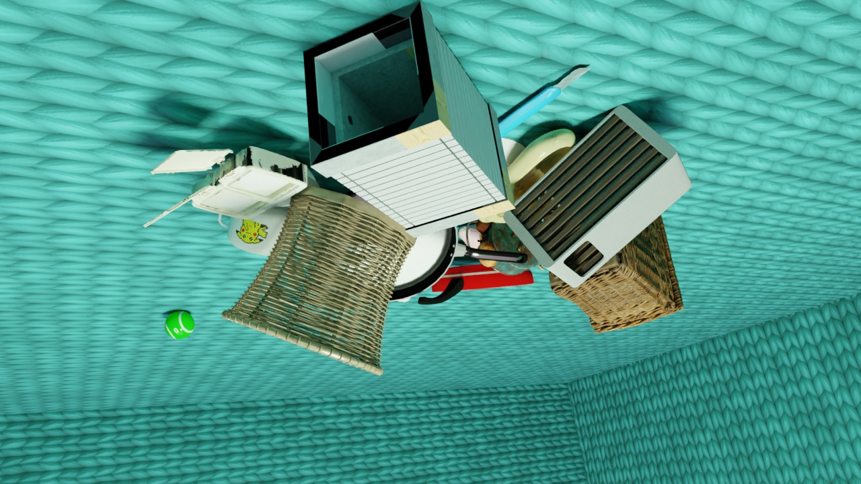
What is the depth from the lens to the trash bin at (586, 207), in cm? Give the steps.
Opposite edges: (537, 261), (666, 140)
True span parallel to the image plane ~ 25.6 cm
Span in the image = sqrt((666 - 537)**2 + (261 - 140)**2) = 177 px
Focal length ~ 620 px
Distance = focal length * true span / span in the image = 620 * 25.6 / 177 = 89.7 cm
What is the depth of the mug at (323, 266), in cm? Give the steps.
Opposite edges: (317, 236), (317, 298)
True span parallel to the image plane ~ 11.3 cm
Span in the image = 298 - 236 = 62 px
Distance = focal length * true span / span in the image = 620 * 11.3 / 62 = 113.0 cm
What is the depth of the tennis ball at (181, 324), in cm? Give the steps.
Opposite edges: (164, 324), (195, 324)
True span parallel to the image plane ~ 7.1 cm
Span in the image = 195 - 164 = 31 px
Distance = focal length * true span / span in the image = 620 * 7.1 / 31 = 142.0 cm
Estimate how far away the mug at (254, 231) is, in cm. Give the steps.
Opposite edges: (227, 231), (281, 231)
True span parallel to the image plane ~ 8.1 cm
Span in the image = 281 - 227 = 54 px
Distance = focal length * true span / span in the image = 620 * 8.1 / 54 = 93.0 cm
